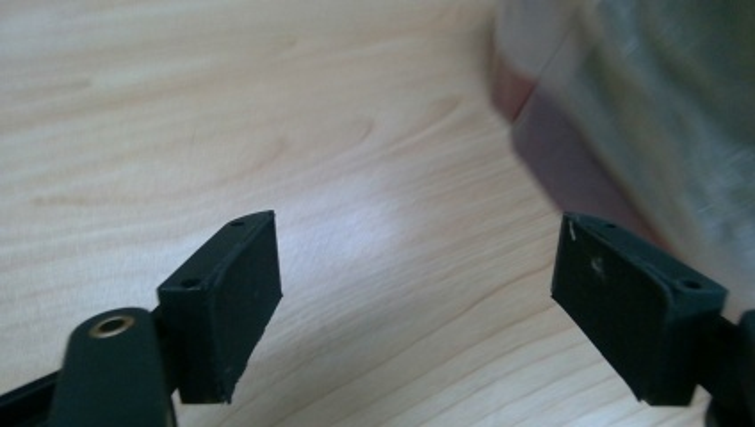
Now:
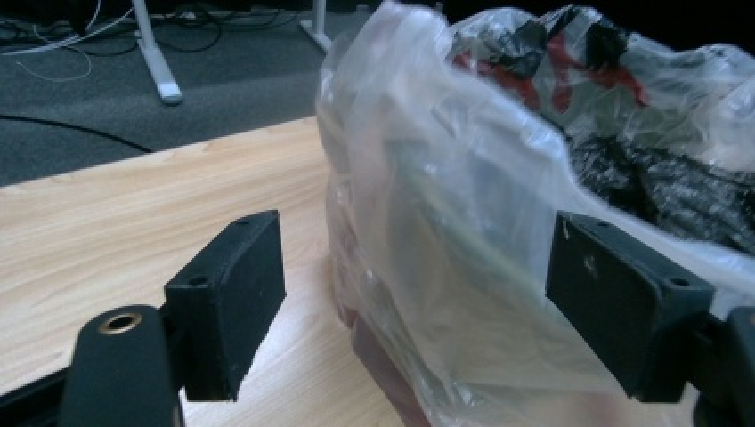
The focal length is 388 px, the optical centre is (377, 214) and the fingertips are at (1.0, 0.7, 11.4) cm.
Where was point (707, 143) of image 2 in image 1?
out of view
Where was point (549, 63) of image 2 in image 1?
out of view
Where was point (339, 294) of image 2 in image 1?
[508, 53]
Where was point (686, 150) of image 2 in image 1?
out of view
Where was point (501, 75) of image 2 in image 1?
out of view
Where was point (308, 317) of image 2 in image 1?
[441, 101]
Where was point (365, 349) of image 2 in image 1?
[538, 149]
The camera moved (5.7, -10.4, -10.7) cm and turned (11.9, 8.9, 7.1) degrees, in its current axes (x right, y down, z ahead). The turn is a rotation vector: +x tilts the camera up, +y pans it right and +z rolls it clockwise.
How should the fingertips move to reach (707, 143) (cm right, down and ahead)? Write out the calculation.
In image 1: out of view, so can't triangulate
Depth: about 21.2 cm
Right of the camera: about 18.2 cm
Down from the camera: about -3.9 cm
Offset = (right, down, depth) - fingertips = (18.2, -3.9, 21.2) - (1.0, 0.7, 11.4) = (17.2, -4.6, 9.8) cm
Between the fingers? no
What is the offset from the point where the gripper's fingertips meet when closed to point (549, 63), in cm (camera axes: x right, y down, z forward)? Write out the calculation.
In image 1: out of view, so can't triangulate
Depth: about 23.8 cm
Right of the camera = (x - centre x) * depth / focal length = (549 - 377) * 23.8 / 388 = 10.6 cm
Down from the camera = (y - centre y) * depth / focal length = (63 - 214) * 23.8 / 388 = -9.3 cm
Offset = (right, down, depth) - fingertips = (10.6, -9.3, 23.8) - (1.0, 0.7, 11.4) = (9.6, -10.0, 12.4) cm
Between the fingers? no
